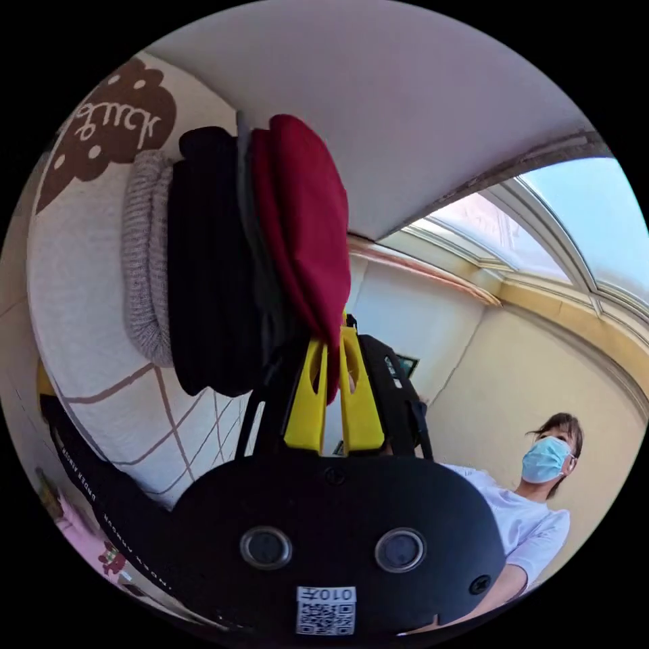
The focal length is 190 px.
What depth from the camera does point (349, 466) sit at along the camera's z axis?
0.159 feet
